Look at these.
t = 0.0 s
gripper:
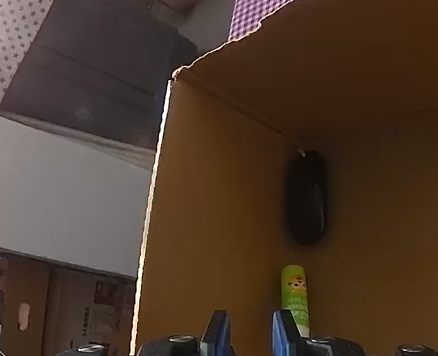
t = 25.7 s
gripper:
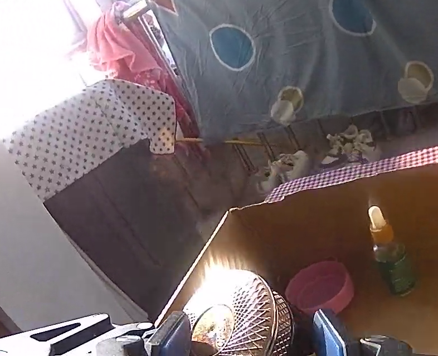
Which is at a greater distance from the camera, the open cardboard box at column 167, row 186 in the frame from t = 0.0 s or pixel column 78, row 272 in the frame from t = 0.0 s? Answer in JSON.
{"answer": "pixel column 78, row 272 in the frame from t = 0.0 s"}

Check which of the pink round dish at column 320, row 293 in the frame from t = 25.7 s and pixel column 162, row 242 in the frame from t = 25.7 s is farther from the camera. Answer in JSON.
{"answer": "pixel column 162, row 242 in the frame from t = 25.7 s"}

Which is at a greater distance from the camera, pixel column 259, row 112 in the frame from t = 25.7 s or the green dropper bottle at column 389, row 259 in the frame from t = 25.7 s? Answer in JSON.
{"answer": "pixel column 259, row 112 in the frame from t = 25.7 s"}

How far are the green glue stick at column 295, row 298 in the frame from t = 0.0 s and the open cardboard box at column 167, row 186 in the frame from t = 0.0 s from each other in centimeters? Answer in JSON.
{"answer_cm": 10}

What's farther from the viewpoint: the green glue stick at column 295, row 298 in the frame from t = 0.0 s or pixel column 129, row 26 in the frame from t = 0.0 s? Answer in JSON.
{"answer": "pixel column 129, row 26 in the frame from t = 0.0 s"}

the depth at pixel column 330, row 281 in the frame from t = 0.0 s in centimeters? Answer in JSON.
{"answer_cm": 23}

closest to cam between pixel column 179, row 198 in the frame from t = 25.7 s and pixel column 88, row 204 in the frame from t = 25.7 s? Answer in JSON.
{"answer": "pixel column 88, row 204 in the frame from t = 25.7 s"}

